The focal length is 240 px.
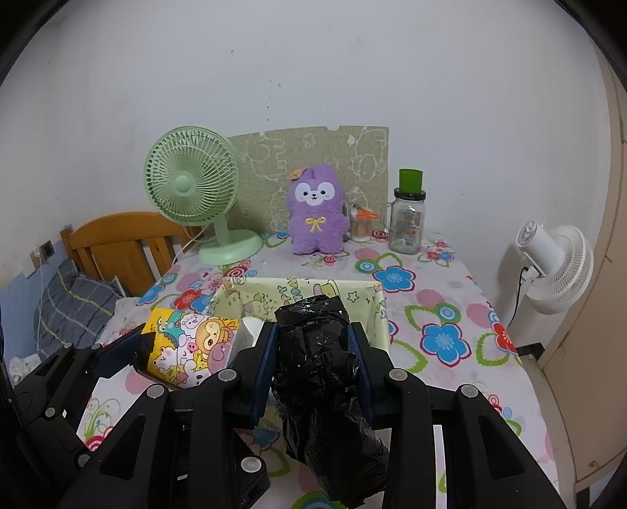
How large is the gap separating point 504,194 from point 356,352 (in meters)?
0.75

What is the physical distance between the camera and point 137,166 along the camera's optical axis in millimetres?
588

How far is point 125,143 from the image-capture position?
1.787ft

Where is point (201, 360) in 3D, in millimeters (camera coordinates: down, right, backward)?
(50, -59, -114)

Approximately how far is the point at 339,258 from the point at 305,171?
22.8cm

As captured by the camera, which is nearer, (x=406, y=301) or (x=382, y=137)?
(x=406, y=301)

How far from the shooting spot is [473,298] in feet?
1.20

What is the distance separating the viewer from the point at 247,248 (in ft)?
1.85

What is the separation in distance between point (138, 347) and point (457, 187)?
720 mm

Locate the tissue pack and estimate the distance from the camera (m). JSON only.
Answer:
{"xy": [188, 352], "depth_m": 0.117}

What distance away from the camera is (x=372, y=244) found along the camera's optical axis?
1.845ft

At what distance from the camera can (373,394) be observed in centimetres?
7.0

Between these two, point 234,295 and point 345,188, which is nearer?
point 234,295

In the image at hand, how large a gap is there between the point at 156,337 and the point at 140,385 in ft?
0.77

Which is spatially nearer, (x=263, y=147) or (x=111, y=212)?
(x=263, y=147)

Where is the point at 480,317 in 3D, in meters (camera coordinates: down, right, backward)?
(0.081, 0.280, -0.323)

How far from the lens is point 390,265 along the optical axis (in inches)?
18.87

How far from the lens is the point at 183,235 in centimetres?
66.6

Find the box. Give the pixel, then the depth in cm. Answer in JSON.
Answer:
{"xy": [274, 294], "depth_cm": 29.4}
